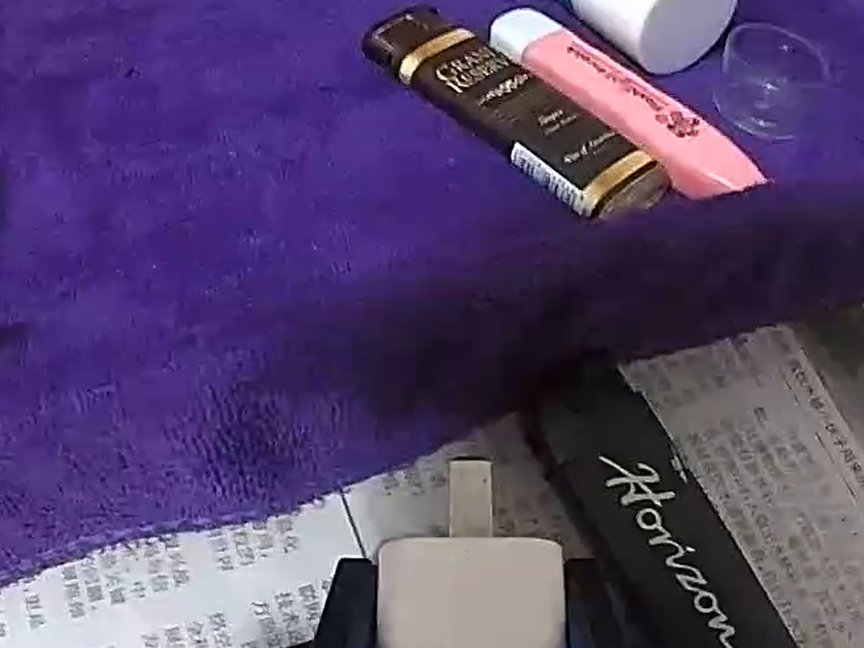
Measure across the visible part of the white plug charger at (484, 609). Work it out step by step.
Real span ≈ 2.5 cm
Endpoints: (378, 610), (565, 609)
Apparent span = √((565 - 378)² + (610 - 609)²) = 187 px
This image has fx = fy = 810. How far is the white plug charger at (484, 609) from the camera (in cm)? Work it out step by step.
Distance = focal length × real span / apparent span = 810 × 2.5 / 187 = 10.8 cm
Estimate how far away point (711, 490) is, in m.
0.143
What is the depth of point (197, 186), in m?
0.166
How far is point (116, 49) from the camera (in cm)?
19.2
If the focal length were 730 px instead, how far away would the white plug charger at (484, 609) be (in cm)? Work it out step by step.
Distance = focal length × real span / apparent span = 730 × 2.5 / 187 = 9.8 cm
